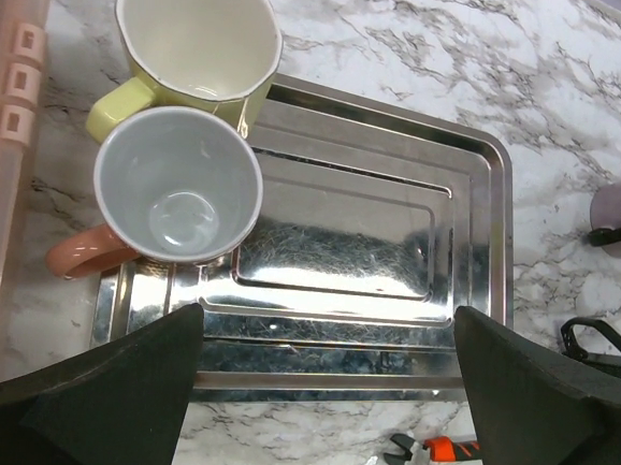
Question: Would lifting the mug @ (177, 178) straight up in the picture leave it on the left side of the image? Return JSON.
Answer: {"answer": "yes"}

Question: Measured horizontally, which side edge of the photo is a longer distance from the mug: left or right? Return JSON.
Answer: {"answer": "right"}

